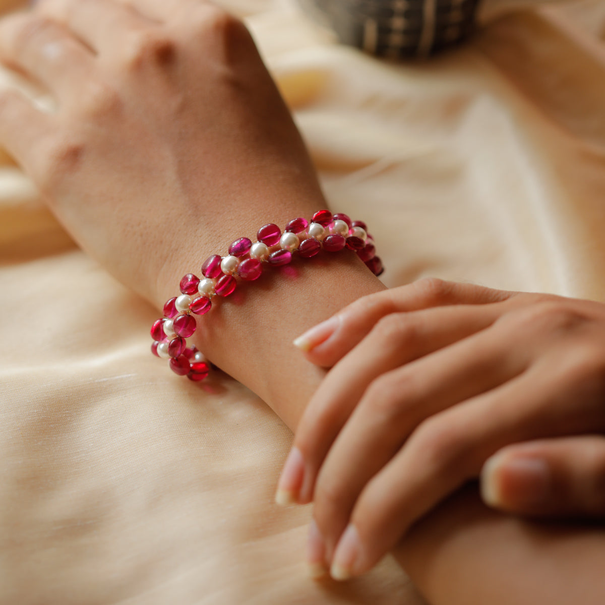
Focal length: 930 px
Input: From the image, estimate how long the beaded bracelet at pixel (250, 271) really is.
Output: 6 cm
